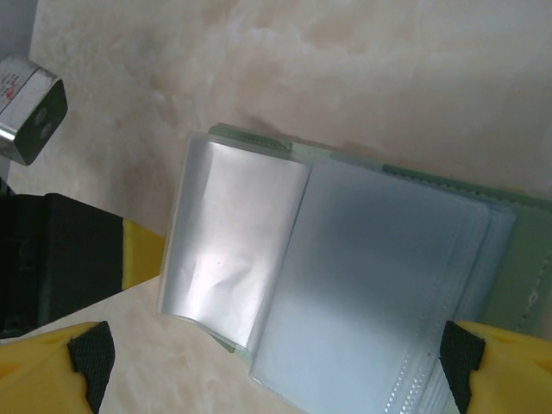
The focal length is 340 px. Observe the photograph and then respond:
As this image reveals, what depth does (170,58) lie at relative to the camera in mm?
219

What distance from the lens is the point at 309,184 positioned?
0.139 m

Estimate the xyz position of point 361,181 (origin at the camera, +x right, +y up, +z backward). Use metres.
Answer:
(0.032, 0.011, -0.125)

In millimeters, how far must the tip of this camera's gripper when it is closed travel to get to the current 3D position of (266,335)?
56

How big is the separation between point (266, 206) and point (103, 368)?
8.7 centimetres

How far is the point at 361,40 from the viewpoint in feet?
0.452

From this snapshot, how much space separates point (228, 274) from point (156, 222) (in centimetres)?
8.0

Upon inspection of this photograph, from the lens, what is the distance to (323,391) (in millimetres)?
129

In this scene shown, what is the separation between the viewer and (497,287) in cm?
10.0

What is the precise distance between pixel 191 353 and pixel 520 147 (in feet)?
0.583

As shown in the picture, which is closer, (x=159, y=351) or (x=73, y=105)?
(x=159, y=351)

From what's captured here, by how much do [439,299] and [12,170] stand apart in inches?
18.93

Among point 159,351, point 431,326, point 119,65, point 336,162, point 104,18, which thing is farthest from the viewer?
point 104,18

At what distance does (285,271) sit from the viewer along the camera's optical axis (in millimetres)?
142

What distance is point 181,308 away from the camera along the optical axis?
171 mm

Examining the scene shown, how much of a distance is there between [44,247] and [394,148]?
0.156 metres

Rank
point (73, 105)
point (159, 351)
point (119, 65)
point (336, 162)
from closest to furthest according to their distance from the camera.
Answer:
1. point (336, 162)
2. point (159, 351)
3. point (119, 65)
4. point (73, 105)

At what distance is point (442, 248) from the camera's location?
0.108 m

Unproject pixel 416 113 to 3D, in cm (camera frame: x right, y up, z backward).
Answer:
(5.1, 3.5, -12.3)

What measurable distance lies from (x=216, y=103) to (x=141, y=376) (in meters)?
0.175

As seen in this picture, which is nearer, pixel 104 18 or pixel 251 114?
pixel 251 114

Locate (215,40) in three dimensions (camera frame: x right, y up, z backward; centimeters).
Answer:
(-3.5, 9.8, -19.3)

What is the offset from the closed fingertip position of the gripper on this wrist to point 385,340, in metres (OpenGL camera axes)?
(0.037, -0.009, -0.023)

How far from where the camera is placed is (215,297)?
0.542ft

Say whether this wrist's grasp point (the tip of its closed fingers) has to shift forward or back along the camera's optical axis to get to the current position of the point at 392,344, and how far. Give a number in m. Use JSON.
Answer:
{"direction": "forward", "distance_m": 0.022}

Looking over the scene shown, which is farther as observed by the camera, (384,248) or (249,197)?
(249,197)

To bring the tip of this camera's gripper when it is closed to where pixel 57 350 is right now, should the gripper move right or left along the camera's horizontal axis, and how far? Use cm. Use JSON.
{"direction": "left", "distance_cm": 4.8}
